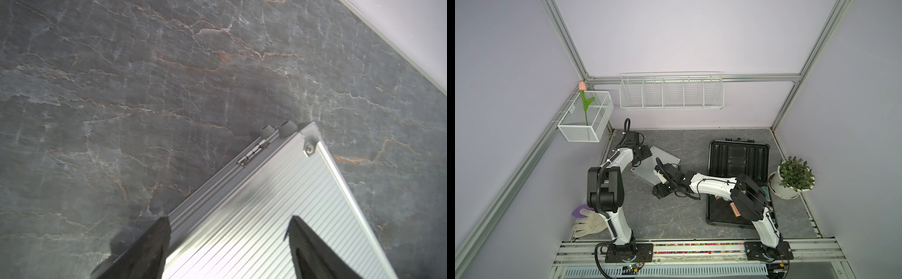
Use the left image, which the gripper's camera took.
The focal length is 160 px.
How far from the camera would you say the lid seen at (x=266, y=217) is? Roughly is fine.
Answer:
Close to 12 centimetres.
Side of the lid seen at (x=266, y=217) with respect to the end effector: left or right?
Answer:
Should be right.
